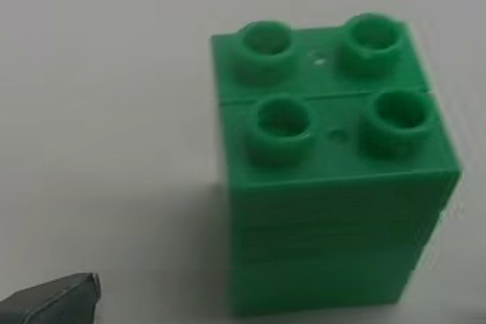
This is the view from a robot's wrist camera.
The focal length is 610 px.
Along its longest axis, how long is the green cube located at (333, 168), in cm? 4.8 cm
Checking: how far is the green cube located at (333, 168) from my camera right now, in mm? 85 mm
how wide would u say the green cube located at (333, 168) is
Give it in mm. 32 mm
